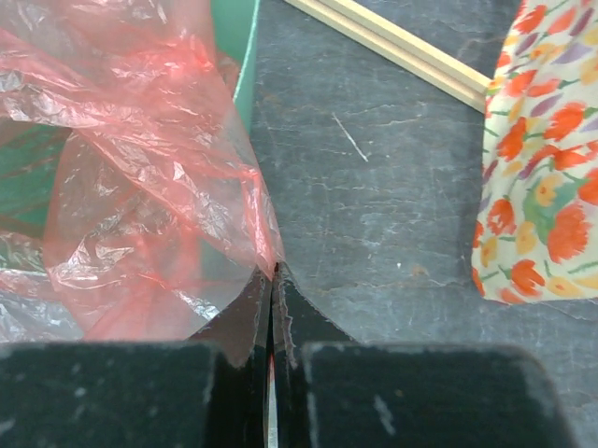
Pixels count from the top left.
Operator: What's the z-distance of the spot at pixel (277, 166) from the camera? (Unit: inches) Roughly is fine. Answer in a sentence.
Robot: From the lens, the spot at pixel (277, 166) is about 18 inches away.
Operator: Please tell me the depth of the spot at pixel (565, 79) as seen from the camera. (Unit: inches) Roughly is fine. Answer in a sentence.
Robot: Measured from the camera, the spot at pixel (565, 79) is 14 inches away.
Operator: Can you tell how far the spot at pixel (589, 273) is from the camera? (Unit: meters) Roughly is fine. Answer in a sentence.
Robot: The depth of the spot at pixel (589, 273) is 0.28 meters.
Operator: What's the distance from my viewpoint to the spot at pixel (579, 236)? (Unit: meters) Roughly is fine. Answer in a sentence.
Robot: From the lens, the spot at pixel (579, 236) is about 0.28 meters away.
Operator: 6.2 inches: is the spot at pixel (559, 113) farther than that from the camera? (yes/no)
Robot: yes
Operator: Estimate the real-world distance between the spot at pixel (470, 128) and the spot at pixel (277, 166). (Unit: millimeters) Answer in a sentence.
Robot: From the spot at pixel (470, 128) to the spot at pixel (277, 166) it is 233 millimeters.
